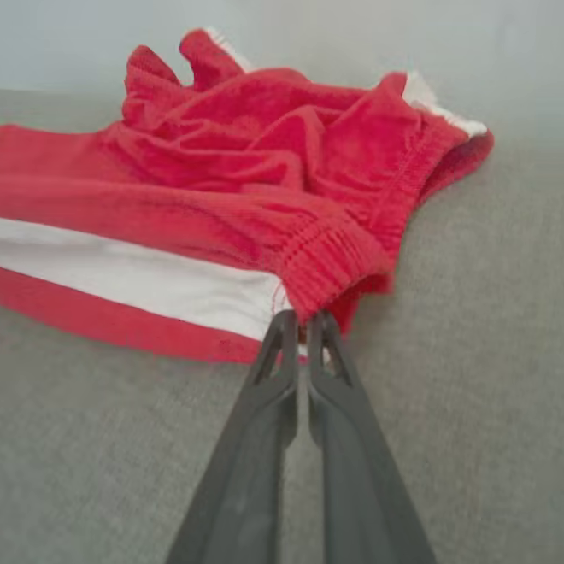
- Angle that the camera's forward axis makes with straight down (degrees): 39°
